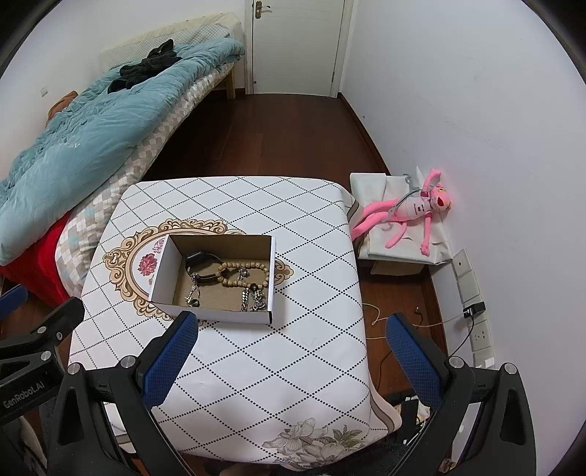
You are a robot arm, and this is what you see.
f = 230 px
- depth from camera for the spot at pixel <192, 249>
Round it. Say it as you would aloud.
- Thirty-six centimetres
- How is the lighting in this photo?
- Bright and fairly even
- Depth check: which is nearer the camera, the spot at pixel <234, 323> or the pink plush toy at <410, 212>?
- The spot at pixel <234, 323>
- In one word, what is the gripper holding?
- Nothing
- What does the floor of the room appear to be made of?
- The floor appears to be made of dark reddish-brown wood or a wood-look laminate.
